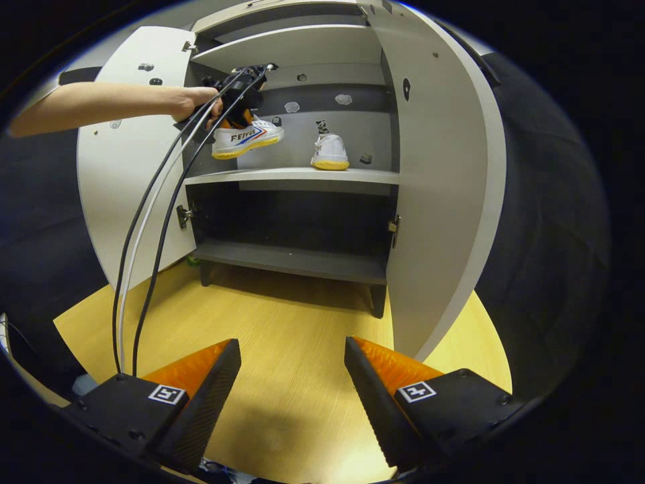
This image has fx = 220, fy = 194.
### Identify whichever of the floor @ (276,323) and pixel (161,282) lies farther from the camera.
pixel (161,282)

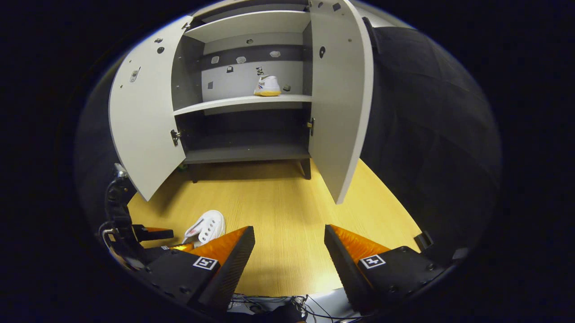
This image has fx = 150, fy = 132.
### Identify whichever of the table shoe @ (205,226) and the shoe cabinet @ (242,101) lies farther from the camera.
shoe cabinet

